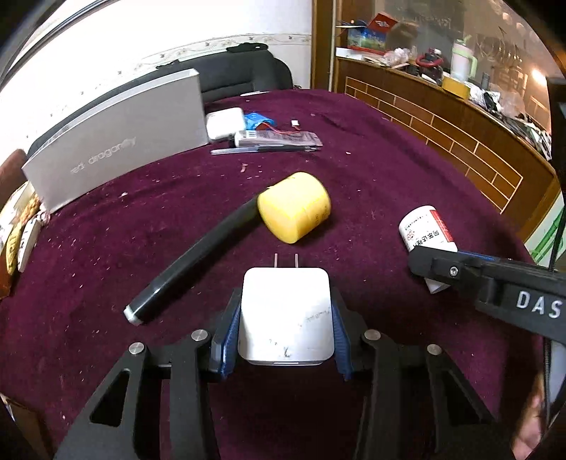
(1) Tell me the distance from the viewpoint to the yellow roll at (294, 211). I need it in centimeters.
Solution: Roughly 12.8cm.
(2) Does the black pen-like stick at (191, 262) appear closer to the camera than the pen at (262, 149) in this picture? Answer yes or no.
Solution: Yes
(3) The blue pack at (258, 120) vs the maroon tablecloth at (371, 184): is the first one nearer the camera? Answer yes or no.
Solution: No
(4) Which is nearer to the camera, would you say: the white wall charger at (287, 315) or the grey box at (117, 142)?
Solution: That's the white wall charger.
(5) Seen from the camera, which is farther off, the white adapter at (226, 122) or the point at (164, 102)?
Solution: I think the white adapter at (226, 122).
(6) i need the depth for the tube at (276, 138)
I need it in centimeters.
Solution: It's roughly 23.4cm from the lens.
